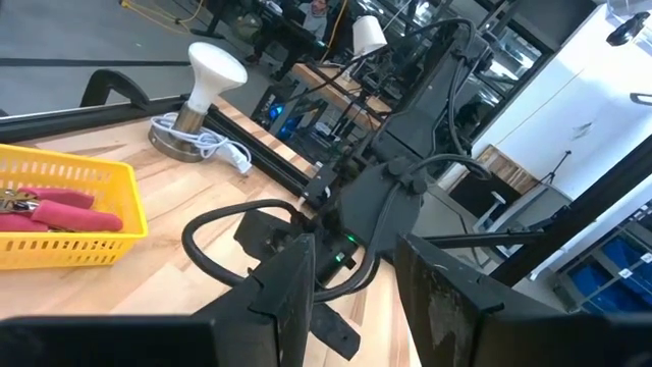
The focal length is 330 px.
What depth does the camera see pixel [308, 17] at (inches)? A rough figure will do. 147
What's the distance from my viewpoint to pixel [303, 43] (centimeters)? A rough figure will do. 376
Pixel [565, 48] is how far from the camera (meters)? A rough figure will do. 3.56
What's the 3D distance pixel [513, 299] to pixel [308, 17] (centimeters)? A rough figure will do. 417
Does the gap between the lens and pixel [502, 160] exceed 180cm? Yes.
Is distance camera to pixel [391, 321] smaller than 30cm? No.
